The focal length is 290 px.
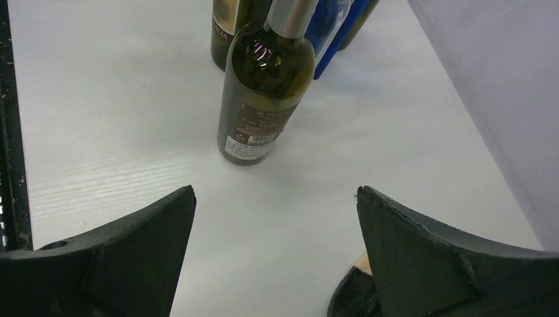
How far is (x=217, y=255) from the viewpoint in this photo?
1.134 ft

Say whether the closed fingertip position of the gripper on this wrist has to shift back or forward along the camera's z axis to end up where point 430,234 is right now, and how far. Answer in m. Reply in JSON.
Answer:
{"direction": "back", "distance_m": 0.066}

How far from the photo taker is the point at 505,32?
18.84 inches

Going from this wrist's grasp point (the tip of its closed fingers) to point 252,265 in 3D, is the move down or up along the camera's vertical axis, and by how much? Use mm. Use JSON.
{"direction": "down", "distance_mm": 115}

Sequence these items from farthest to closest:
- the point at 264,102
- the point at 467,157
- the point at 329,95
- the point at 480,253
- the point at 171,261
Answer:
the point at 467,157 > the point at 329,95 > the point at 264,102 > the point at 171,261 > the point at 480,253

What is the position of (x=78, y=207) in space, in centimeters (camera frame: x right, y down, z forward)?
(-23.0, 5.5, 32.5)

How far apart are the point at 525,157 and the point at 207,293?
56.0 centimetres

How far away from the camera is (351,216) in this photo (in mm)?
409

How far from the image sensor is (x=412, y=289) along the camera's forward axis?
89 mm

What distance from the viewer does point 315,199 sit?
0.404 metres

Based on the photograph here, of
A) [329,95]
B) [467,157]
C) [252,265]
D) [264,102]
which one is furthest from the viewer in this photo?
[467,157]

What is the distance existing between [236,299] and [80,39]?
40.7 centimetres

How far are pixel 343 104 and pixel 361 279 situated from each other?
10.62 inches

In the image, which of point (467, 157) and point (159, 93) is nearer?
point (159, 93)

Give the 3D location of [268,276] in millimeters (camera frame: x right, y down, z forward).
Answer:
(-12, 145, 353)

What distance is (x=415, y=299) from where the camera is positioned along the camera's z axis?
8.7 centimetres

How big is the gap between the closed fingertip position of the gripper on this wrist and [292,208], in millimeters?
247

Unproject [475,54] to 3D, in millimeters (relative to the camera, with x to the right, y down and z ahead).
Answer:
(369, -196, 528)

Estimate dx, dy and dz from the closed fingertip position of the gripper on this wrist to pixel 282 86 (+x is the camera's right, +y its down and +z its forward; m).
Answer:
(0.005, -0.074, 0.074)

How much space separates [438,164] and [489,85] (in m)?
0.186

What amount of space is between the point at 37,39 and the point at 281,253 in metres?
0.430

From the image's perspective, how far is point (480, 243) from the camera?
77 mm

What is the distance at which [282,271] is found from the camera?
359mm

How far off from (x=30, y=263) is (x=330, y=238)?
1.213 ft

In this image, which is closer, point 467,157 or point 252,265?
point 252,265

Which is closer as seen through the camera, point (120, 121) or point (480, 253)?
point (480, 253)

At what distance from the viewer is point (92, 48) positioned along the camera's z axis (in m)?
0.394
